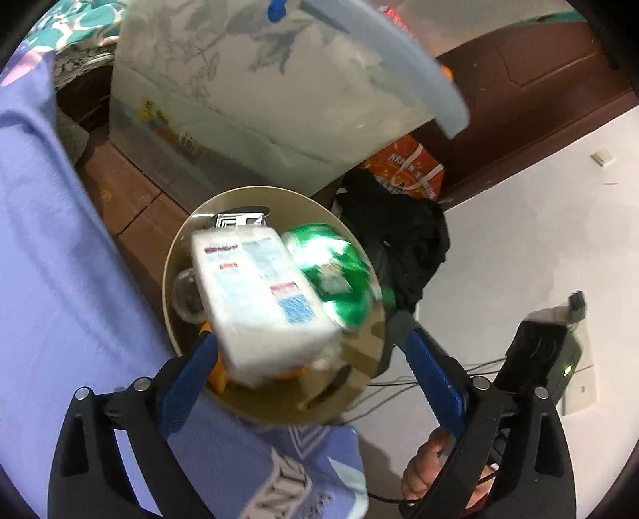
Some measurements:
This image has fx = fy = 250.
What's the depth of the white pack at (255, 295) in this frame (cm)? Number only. 12.9
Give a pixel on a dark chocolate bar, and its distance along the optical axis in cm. not in the image
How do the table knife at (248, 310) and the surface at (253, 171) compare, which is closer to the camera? not in frame
